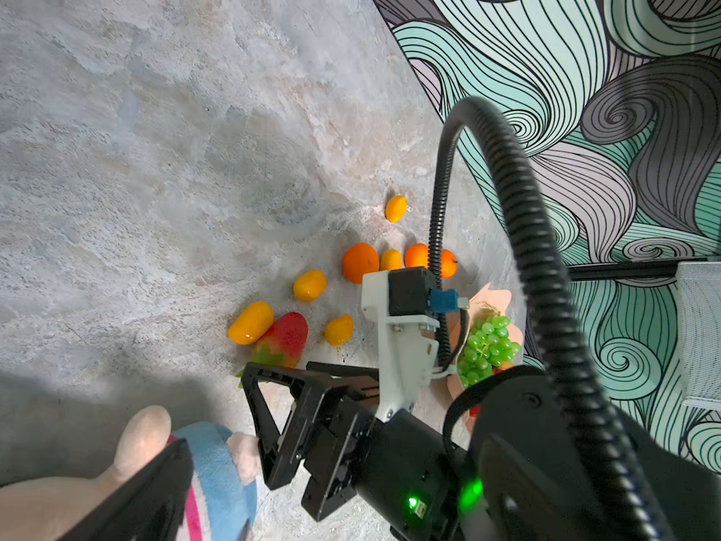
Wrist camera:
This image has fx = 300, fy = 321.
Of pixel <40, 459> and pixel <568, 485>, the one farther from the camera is pixel <40, 459>.
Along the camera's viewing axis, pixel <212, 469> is 16.8 cm out.
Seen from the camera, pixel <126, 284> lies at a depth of 19.3 cm.
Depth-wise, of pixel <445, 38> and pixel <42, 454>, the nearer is pixel <42, 454>.
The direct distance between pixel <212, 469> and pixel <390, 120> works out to 42.5 cm.
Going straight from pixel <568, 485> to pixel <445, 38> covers 56.4 cm.
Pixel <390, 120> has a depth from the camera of 43.5 cm.
